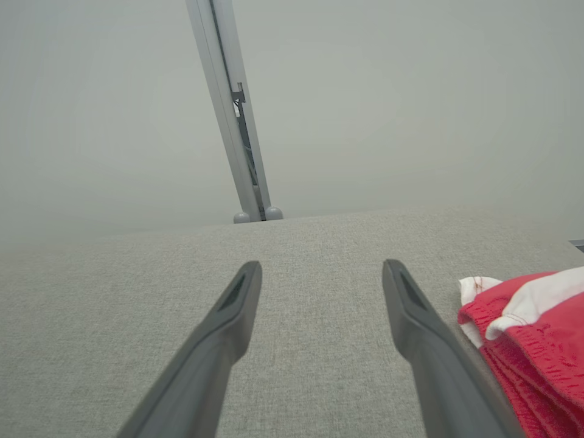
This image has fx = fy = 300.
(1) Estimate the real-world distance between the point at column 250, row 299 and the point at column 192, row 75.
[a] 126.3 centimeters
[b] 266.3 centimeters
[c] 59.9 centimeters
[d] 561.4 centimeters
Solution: [c]
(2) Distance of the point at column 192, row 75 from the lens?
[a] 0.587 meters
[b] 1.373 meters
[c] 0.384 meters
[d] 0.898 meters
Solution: [a]
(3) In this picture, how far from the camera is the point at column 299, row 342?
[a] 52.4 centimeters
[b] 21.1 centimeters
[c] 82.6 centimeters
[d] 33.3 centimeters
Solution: [b]
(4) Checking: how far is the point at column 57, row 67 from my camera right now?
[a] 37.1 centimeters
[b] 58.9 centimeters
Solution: [b]
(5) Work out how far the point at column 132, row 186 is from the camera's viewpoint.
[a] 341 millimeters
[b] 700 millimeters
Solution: [b]
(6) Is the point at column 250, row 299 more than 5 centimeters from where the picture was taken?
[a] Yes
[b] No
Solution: [a]
